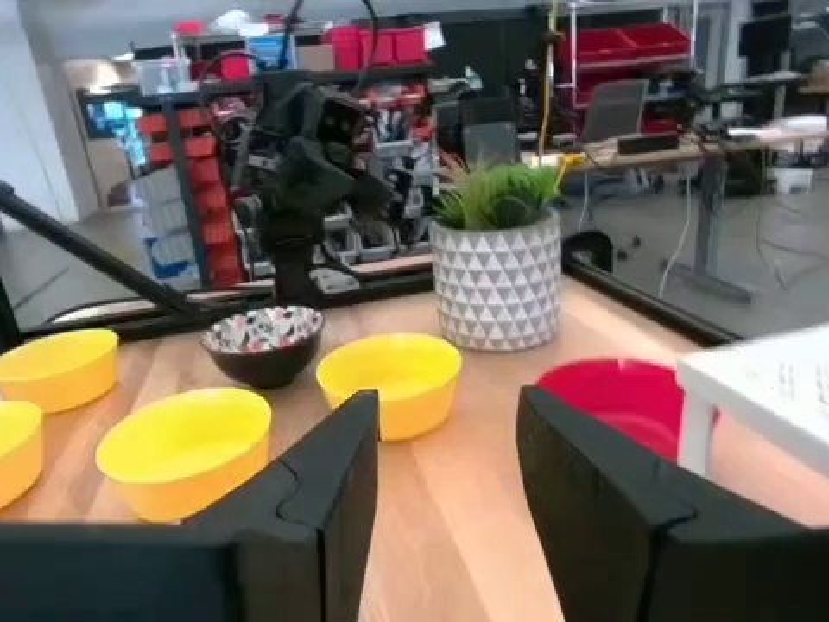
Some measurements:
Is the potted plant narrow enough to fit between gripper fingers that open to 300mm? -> Yes.
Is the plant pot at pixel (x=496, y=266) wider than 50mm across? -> Yes.
